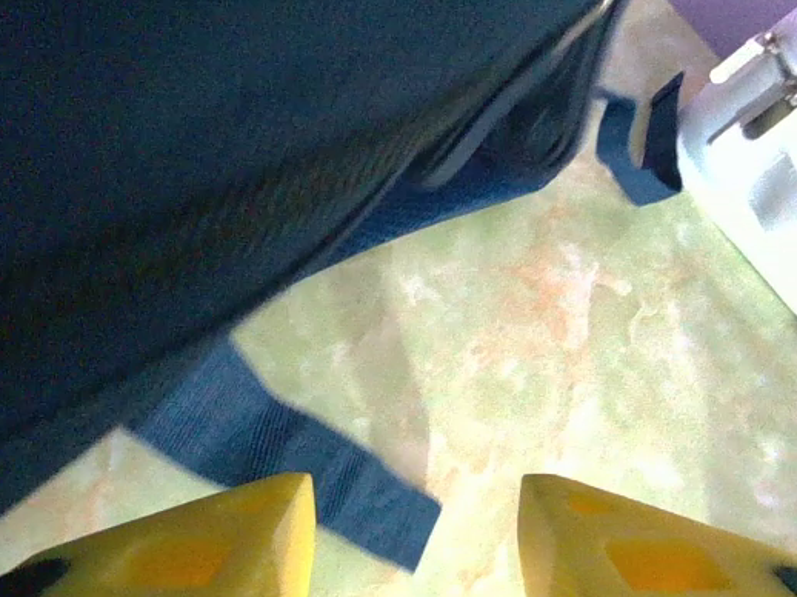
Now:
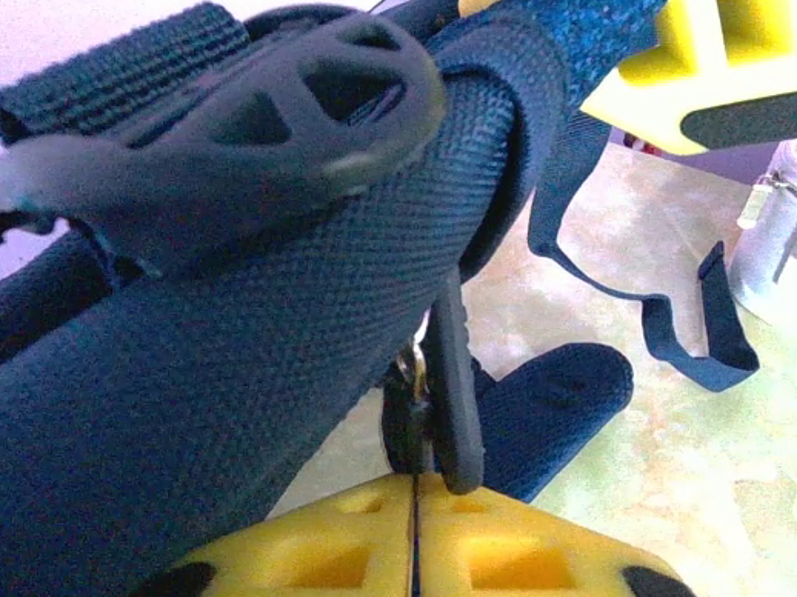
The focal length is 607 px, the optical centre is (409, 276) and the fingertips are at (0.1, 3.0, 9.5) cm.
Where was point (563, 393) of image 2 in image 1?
[499, 153]
